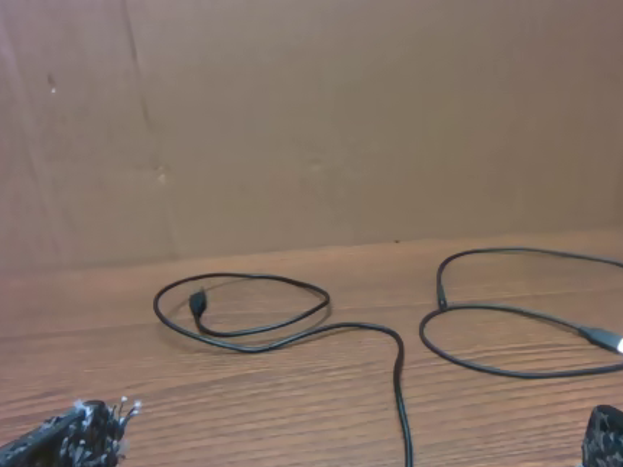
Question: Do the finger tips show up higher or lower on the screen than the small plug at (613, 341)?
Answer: lower

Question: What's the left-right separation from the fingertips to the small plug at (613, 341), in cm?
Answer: right 22.4

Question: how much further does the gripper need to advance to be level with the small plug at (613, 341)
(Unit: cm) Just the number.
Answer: 27.3

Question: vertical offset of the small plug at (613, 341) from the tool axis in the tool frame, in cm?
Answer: down 16.6

